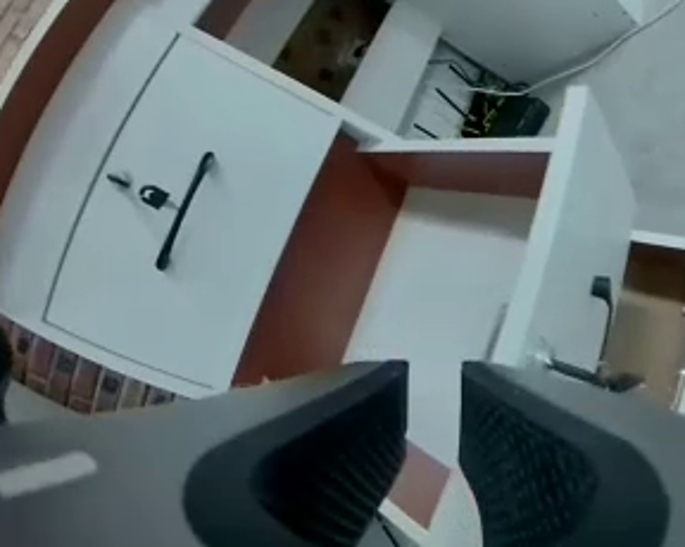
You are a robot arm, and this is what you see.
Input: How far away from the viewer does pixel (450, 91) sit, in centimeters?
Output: 87.1 cm
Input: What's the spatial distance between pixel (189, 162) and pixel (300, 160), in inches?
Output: 4.2 in
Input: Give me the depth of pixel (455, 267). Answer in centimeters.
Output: 37.3 cm
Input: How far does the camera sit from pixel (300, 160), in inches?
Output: 13.9 in
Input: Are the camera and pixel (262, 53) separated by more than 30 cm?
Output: yes
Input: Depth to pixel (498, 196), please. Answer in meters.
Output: 0.342 m
